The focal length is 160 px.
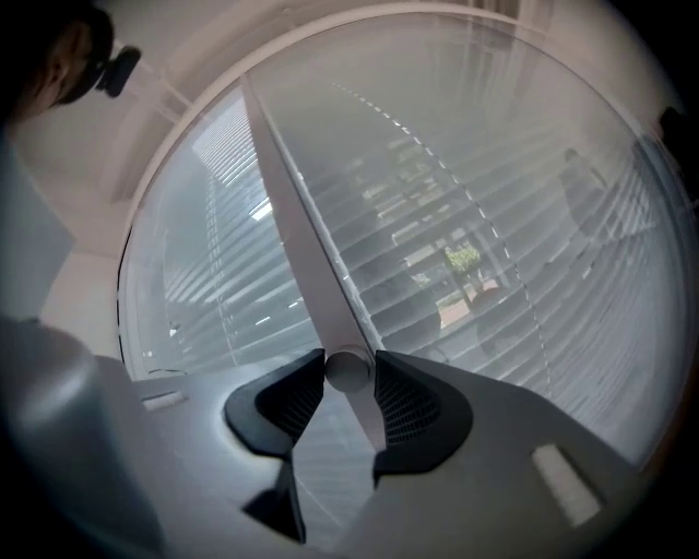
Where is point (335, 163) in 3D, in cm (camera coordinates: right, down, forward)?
(-1.5, -12.8, 16.4)

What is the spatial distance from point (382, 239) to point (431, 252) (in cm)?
4.5

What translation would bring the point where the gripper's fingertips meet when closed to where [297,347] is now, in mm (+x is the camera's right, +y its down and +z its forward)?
(-46, 20, 49)

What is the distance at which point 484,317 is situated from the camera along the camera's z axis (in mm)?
114

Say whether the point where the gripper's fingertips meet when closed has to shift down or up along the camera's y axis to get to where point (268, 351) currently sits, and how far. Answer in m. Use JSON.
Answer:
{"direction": "down", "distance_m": 0.031}

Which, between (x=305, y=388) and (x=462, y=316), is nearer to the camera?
(x=305, y=388)

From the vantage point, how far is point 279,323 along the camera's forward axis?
163 mm

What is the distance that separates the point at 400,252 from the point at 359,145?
13.6cm

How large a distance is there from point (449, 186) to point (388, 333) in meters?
0.149

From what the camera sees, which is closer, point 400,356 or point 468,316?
point 400,356

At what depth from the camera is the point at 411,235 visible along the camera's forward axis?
0.139 m

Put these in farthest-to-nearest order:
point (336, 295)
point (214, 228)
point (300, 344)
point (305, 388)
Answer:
point (214, 228) > point (300, 344) > point (336, 295) > point (305, 388)

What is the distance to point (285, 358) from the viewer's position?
15.8 centimetres

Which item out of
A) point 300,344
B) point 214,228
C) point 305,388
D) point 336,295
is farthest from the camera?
point 214,228

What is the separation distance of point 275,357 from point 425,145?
283 millimetres

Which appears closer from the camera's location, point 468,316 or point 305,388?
point 305,388

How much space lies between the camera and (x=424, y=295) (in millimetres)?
131

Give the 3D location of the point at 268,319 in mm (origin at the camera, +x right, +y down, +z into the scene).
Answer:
(-90, 48, 167)

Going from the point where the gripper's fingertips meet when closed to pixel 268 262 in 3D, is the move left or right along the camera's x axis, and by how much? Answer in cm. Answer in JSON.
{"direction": "left", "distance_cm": 8.5}

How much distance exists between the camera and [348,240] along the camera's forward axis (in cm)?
15.1

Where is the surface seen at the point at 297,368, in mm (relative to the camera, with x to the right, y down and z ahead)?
(-26, 46, 73)

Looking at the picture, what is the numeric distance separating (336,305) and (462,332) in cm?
10.6

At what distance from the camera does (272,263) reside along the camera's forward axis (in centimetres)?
17.2

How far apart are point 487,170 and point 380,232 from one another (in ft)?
0.421

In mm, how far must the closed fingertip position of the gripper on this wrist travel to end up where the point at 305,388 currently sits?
34

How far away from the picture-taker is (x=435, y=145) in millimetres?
136

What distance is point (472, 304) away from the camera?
0.391ft
